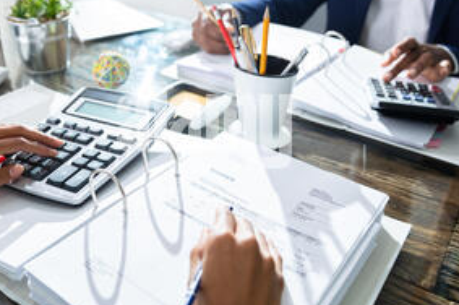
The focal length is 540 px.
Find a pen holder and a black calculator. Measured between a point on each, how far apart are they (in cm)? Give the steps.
Pen holder: at (265, 103), depth ≈ 55.5 cm
Black calculator: at (90, 143), depth ≈ 53.9 cm
Gap across the image ≈ 18.1 cm
Depth gap = 55.5 − 53.9 = 1.6 cm
Total distance = √(gap across the image² + depth gap²) = √(18.1² + 1.6²) = 18.2 cm
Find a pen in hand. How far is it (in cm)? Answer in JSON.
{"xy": [190, 296], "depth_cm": 36.3}
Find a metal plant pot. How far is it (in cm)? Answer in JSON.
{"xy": [42, 44], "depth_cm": 73.9}
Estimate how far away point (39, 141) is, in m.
0.527
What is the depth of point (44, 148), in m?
0.518
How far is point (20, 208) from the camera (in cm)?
47.9
